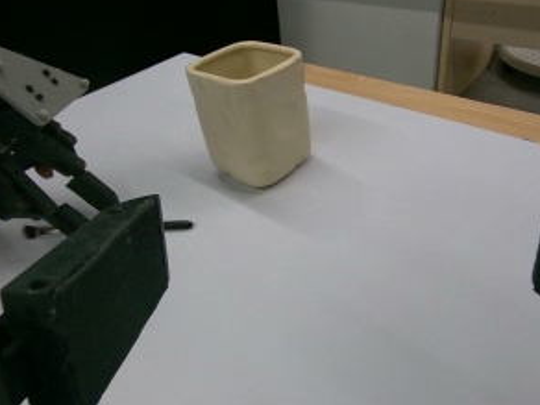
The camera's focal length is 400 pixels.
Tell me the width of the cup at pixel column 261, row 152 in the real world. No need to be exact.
Something like 0.09 metres.

